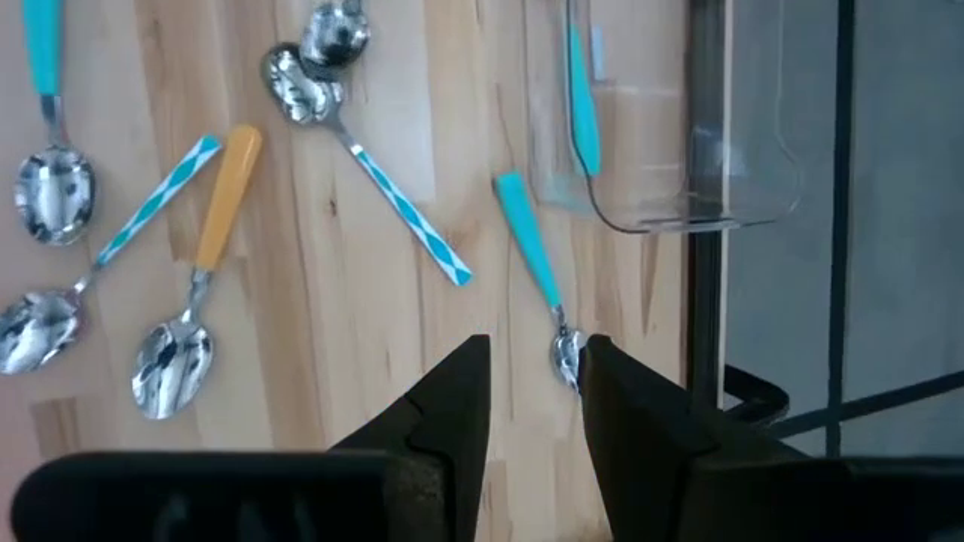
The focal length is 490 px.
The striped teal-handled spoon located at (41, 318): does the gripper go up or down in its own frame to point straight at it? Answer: down
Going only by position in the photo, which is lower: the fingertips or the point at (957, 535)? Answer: the point at (957, 535)
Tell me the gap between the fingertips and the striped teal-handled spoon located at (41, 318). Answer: approx. 321 millimeters
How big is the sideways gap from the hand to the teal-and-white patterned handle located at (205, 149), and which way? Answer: 186 millimeters to the left
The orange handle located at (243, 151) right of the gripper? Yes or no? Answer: no
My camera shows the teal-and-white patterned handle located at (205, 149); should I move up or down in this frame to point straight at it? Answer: up
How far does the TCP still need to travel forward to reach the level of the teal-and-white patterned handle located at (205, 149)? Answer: approx. 213 millimeters
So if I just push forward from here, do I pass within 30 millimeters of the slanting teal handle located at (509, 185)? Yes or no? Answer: yes
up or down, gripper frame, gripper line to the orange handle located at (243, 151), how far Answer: 21 millimeters up
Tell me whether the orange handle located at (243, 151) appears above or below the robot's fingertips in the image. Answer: above
